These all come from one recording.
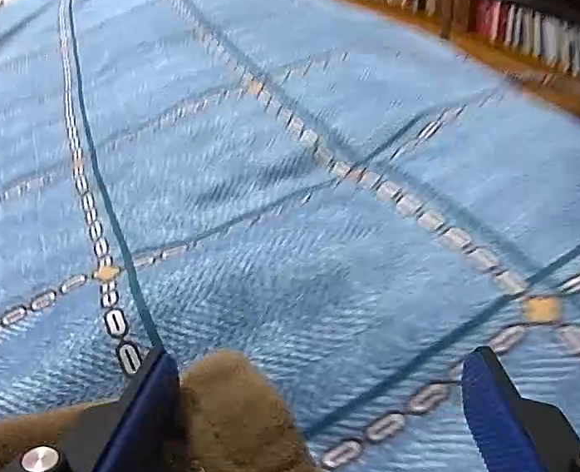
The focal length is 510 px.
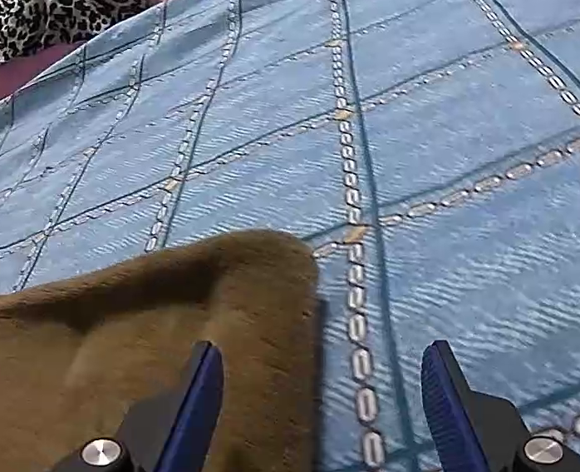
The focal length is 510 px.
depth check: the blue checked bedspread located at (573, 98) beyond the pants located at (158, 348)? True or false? True.
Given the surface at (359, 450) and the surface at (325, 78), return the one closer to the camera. The surface at (359, 450).
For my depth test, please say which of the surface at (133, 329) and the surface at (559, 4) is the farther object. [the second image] The surface at (559, 4) is the farther one.
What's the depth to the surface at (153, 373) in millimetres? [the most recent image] 167 mm or so.
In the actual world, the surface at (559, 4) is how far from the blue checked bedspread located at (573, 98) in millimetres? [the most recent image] 144 mm
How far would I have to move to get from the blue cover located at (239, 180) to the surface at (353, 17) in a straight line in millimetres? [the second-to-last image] About 278 mm.
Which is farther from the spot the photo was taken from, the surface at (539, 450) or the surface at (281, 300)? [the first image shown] the surface at (281, 300)
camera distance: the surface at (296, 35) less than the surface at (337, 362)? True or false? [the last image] False.
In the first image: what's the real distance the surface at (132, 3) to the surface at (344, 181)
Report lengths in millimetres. About 408 mm.
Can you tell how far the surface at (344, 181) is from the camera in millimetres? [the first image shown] Estimated at 246 mm.
